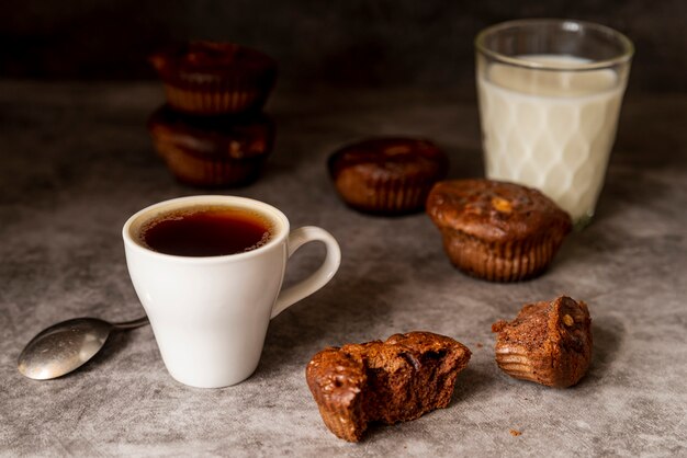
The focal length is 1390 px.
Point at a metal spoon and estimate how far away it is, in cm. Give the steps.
Pixel: (68, 346)
Opposite edges: (19, 367), (147, 317)
Size in the image = sqrt((147 - 19)^2 + (367 - 317)^2) = 137 px
Physical size ≈ 5.8 cm
Depth = focal length * physical size / size in the image = 1390 * 5.8 / 137 = 58.8 cm
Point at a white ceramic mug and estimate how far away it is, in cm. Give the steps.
Pixel: (218, 293)
Opposite edges: (153, 330), (328, 233)
Size in the image = sqrt((328 - 153)^2 + (330 - 233)^2) = 200 px
Physical size ≈ 8.1 cm
Depth = focal length * physical size / size in the image = 1390 * 8.1 / 200 = 56.3 cm
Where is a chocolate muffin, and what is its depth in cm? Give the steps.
Pixel: (383, 380)
Opposite edges: (315, 398), (469, 358)
Size in the image = sqrt((469 - 315)^2 + (398 - 358)^2) = 159 px
Physical size ≈ 6.3 cm
Depth = focal length * physical size / size in the image = 1390 * 6.3 / 159 = 55.1 cm
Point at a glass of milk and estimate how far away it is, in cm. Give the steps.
Pixel: (552, 106)
Opposite edges: (545, 19), (576, 227)
Size in the image = sqrt((576 - 545)^2 + (227 - 19)^2) = 210 px
Physical size ≈ 10.7 cm
Depth = focal length * physical size / size in the image = 1390 * 10.7 / 210 = 70.8 cm
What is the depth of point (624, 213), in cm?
74.2
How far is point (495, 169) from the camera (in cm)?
72.9
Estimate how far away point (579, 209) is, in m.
0.719
